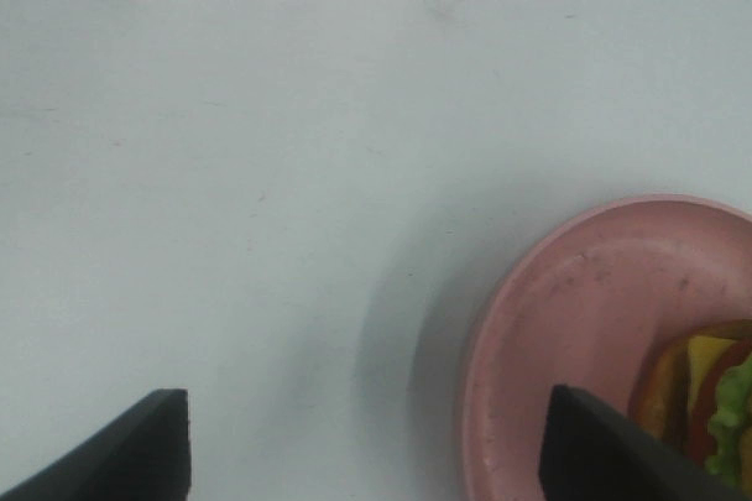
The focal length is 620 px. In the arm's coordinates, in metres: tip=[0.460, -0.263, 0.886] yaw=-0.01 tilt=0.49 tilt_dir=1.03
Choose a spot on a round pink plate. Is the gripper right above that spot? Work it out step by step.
Round pink plate: pixel (552, 372)
Where the gripper would land: (270, 366)
Error right in the picture ≈ 0.122 m
Error up in the picture ≈ -0.004 m
Picture right, in the arm's axes = (cos(yaw), sin(yaw)) = (cos(-0.01), sin(-0.01)) = (1.000, -0.010)
Picture up, in the arm's axes = (-sin(yaw), cos(yaw)) = (0.010, 1.000)
Move = error right × picture right + error up × picture up = 0.122 × (1.000, -0.010) + (-0.004) × (0.010, 1.000) = (0.122, -0.005) m
Goal = tip + move = (0.460, -0.263) + (0.122, -0.005) = (0.582, -0.268) m
Length of the move = √(0.122² + (-0.005)²) = 0.122 m
Lined up (within 0.02 m)? 0.122 ≥ 0.02, so no
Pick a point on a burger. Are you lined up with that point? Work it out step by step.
Burger: pixel (711, 393)
Where the gripper would land: (270, 366)
Error right in the picture ≈ 0.155 m
Error up in the picture ≈ -0.007 m
Picture right, in the arm's axes = (cos(yaw), sin(yaw)) = (cos(-0.01), sin(-0.01)) = (1.000, -0.010)
Picture up, in the arm's axes = (-sin(yaw), cos(yaw)) = (0.010, 1.000)
Move = error right × picture right + error up × picture up = 0.155 × (1.000, -0.010) + (-0.007) × (0.010, 1.000) = (0.155, -0.009) m
Goal = tip + move = (0.460, -0.263) + (0.155, -0.009) = (0.615, -0.272) m
Length of the move = √(0.155² + (-0.009)²) = 0.155 m
Lined up (within 0.02 m)? 0.155 ≥ 0.02, so no
